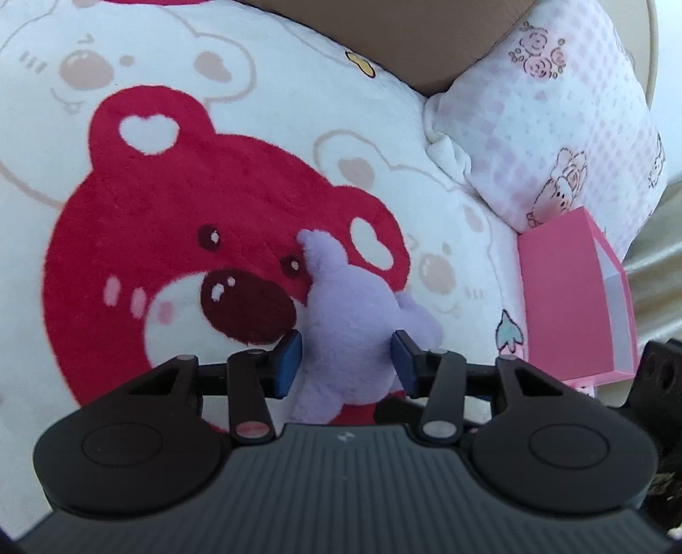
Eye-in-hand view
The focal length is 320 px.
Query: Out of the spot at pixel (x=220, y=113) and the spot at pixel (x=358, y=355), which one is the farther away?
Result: the spot at pixel (x=220, y=113)
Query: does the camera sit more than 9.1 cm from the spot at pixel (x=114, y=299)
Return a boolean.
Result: true
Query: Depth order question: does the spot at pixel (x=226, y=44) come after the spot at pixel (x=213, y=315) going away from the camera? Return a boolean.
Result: true
